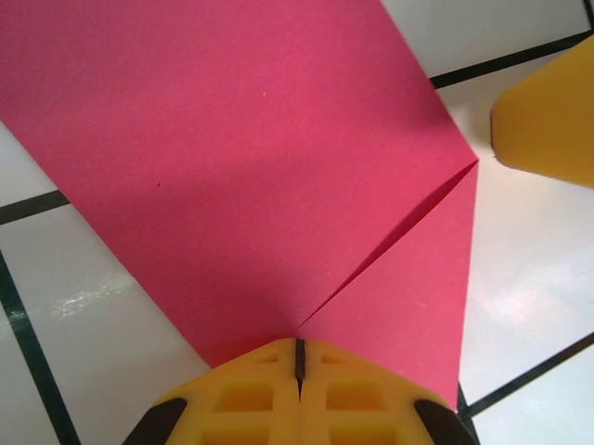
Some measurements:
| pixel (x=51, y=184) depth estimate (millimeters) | 87 |
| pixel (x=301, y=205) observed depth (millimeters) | 101 |
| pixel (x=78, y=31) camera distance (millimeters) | 88 |
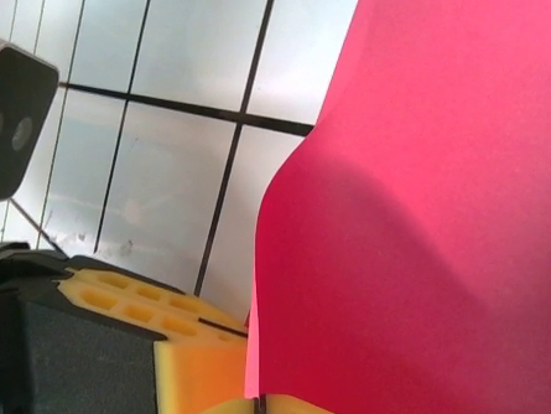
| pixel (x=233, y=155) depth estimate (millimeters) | 176 |
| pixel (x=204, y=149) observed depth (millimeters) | 190 |
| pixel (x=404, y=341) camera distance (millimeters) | 111 |
